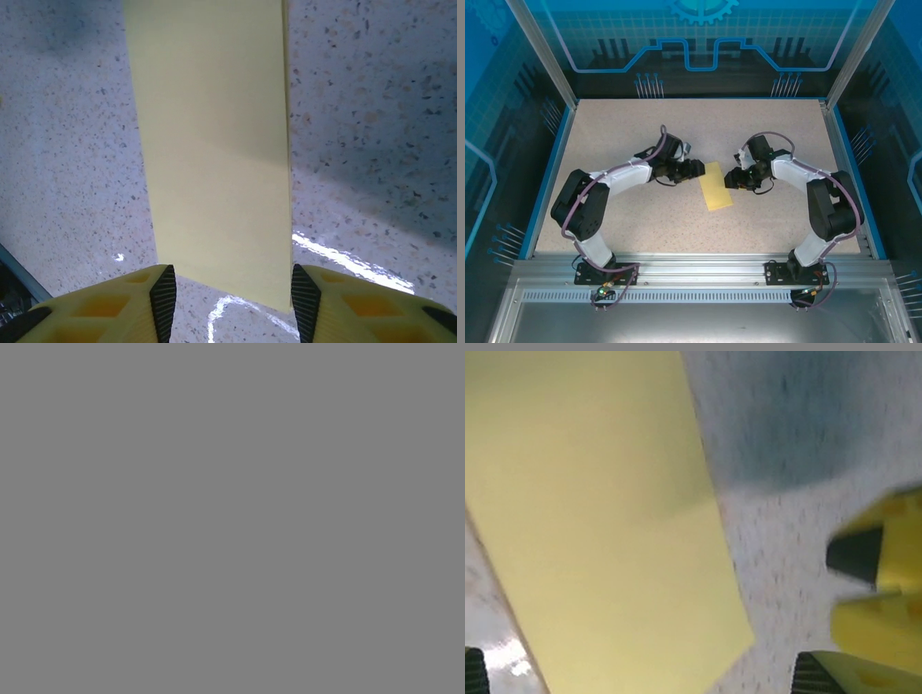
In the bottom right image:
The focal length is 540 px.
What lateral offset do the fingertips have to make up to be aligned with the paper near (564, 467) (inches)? left: 1.0 inches
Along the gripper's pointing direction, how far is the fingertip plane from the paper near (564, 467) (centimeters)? approximately 8.6 centimeters
